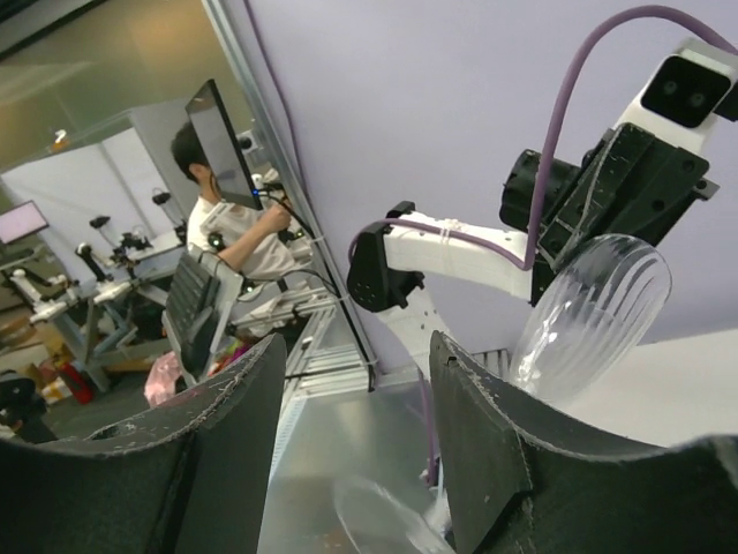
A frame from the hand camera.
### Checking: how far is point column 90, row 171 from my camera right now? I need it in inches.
Point column 90, row 171 lies at roughly 127.1in from the camera.

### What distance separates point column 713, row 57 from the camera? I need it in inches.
Looking through the camera, point column 713, row 57 is about 10.8in away.

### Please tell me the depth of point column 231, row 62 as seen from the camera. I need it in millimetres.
In camera coordinates, point column 231, row 62 has a depth of 769mm.

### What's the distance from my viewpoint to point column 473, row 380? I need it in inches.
The range from the camera to point column 473, row 380 is 4.0in.

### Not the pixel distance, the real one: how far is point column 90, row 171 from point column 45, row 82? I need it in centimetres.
The estimated distance from point column 45, row 82 to point column 90, row 171 is 95.1cm.

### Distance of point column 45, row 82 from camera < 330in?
Yes.

